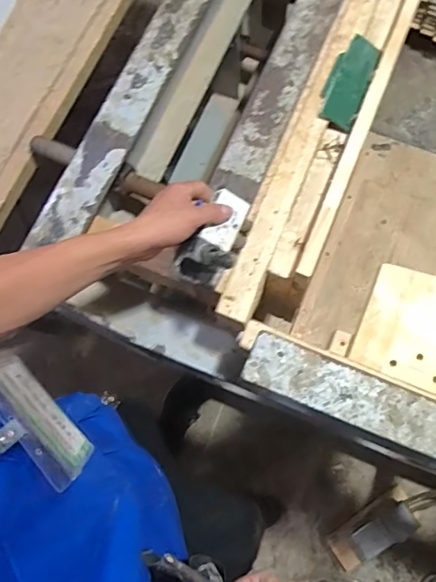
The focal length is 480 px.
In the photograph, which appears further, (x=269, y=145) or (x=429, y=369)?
(x=269, y=145)

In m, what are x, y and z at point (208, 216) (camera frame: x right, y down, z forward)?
(-0.008, -0.086, 0.553)

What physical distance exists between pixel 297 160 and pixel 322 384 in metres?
0.297

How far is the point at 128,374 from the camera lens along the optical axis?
139.2cm

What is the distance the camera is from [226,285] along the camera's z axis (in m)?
0.602

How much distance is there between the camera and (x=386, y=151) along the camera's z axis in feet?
4.143

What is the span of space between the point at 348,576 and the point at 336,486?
0.698 feet

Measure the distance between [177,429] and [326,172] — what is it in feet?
3.029

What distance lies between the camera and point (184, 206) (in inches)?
21.28

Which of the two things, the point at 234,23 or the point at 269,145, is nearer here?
the point at 269,145

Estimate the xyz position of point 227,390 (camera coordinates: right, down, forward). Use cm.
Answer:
(3.1, 26.3, 129.4)

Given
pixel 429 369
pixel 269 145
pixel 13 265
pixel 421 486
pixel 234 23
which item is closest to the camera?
pixel 13 265

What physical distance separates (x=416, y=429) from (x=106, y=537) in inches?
13.85

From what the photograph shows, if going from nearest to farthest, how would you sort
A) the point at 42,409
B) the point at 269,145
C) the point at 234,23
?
the point at 42,409 → the point at 269,145 → the point at 234,23

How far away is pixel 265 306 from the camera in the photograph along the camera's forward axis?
84.3 centimetres

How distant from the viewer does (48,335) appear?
151.5cm

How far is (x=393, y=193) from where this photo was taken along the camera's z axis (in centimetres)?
124.2

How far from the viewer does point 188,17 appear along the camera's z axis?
0.708 meters

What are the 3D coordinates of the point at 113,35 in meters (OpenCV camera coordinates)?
(-0.167, -0.420, 0.804)

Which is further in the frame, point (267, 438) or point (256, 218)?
point (267, 438)

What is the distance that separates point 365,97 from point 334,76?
0.060m

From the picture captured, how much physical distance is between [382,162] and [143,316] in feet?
2.821

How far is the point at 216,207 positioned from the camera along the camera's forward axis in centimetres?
57.0
